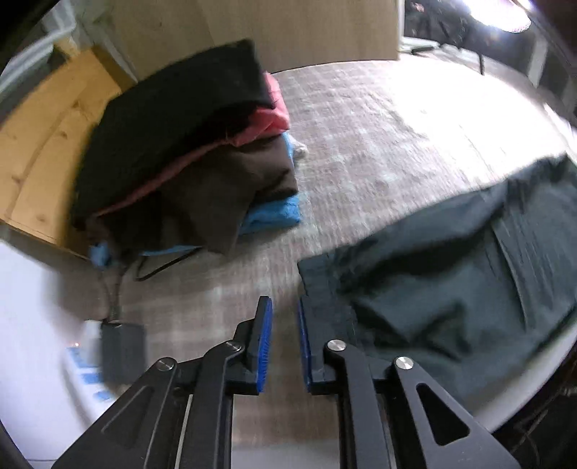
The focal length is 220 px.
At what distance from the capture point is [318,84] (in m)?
0.32

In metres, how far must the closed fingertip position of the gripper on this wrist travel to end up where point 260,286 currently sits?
0.08

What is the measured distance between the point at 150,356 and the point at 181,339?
54 millimetres

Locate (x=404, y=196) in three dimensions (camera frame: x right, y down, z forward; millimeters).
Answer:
(131, -53, 217)

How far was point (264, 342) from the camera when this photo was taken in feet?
0.28

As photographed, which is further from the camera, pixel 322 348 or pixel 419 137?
pixel 419 137

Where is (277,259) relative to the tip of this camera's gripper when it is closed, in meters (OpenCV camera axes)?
(-0.008, -0.020, 0.083)

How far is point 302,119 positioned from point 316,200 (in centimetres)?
14.4

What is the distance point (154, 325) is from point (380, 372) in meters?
0.24

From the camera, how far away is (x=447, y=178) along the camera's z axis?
0.21m

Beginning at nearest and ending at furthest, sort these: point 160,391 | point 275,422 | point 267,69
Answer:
point 160,391 → point 275,422 → point 267,69

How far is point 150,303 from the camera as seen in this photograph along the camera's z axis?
0.725ft

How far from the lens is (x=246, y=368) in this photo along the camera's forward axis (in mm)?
69

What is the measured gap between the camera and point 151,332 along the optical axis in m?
0.21

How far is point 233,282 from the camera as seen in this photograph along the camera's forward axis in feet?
0.70

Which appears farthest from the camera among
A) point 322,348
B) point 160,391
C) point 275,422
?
point 275,422

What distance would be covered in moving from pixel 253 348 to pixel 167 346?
18.3 centimetres

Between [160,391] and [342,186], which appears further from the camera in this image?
[342,186]

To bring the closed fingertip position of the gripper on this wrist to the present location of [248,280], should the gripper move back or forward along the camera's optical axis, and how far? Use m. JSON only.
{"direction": "forward", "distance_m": 0.080}

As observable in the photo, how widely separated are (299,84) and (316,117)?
115 millimetres

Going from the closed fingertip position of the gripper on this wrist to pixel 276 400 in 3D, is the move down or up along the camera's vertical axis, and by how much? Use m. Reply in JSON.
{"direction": "down", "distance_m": 0.103}

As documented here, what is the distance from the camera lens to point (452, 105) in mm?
257

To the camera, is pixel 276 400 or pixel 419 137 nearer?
pixel 276 400

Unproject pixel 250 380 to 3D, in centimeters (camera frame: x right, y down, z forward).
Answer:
(-1.2, 4.6, 6.4)

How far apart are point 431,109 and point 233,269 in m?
0.39

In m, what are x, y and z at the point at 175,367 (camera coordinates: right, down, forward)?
(-0.039, 0.043, 0.062)

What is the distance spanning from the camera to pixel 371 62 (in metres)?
0.34
